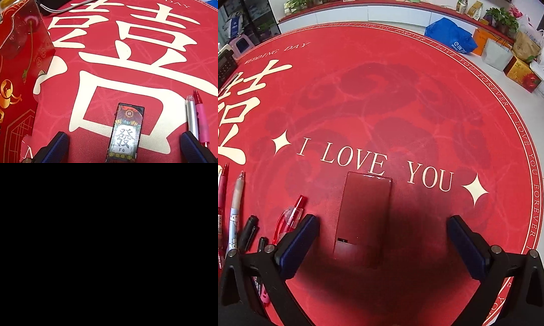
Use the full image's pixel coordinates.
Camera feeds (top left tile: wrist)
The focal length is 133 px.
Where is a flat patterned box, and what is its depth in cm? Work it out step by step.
Location: (124, 142)
Endpoints: (110, 139), (138, 145)
Apparent span = sqrt((138 - 110)**2 + (145 - 139)**2) = 29 px
Physical span ~ 2.3 cm
Distance = focal length * physical span / apparent span = 133 * 2.3 / 29 = 10.5 cm
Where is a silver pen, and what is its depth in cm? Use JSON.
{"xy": [192, 118], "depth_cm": 11.2}
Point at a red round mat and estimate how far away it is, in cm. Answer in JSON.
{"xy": [149, 69], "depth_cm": 14.8}
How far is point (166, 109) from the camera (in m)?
0.12
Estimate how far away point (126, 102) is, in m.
0.13
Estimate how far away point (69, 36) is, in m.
0.18
